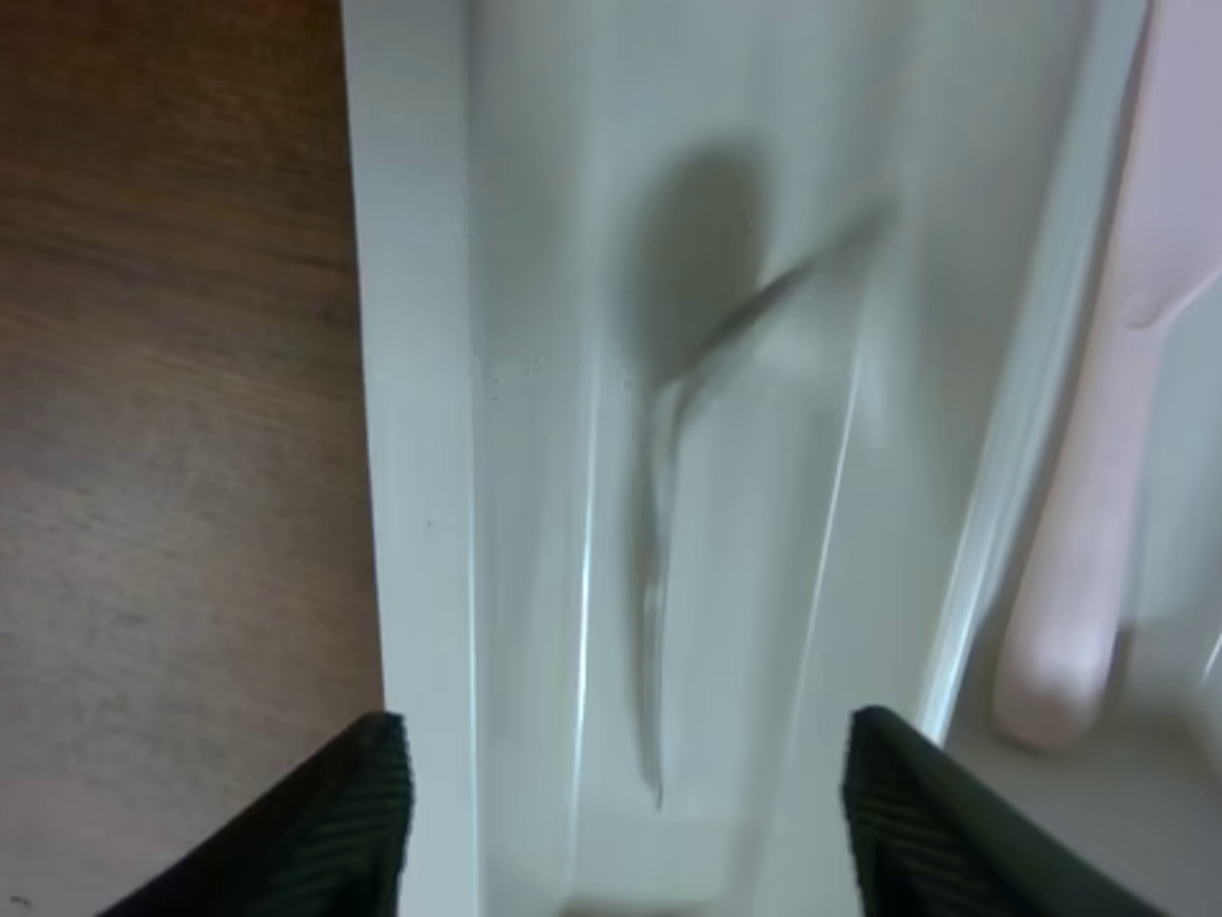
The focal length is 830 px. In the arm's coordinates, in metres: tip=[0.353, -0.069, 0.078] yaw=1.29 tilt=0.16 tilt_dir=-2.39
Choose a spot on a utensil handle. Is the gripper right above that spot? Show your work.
Utensil handle: pixel (1070, 597)
Spot straight below the gripper: (686, 470)
Gap right in the image ≈ 0.081 m
Gap up in the image ≈ -0.021 m
Image right, in the arm's axes = (cos(yaw), sin(yaw)) = (cos(1.29), sin(1.29)) = (0.277, 0.961)
Image up, in the arm's axes = (-sin(yaw), cos(yaw)) = (-0.961, 0.277)
Move = gap right × image right + gap up × image up = 0.081 × (0.277, 0.961) + (-0.021) × (-0.961, 0.277) = (0.043, 0.072) m
Target = tip + move = (0.353, -0.069) + (0.043, 0.072) = (0.396, 0.003) m
Distance to move = √(0.043² + 0.072²) = 0.084 m
Lined up (within 0.02 m)? 0.084 ≥ 0.02, so no
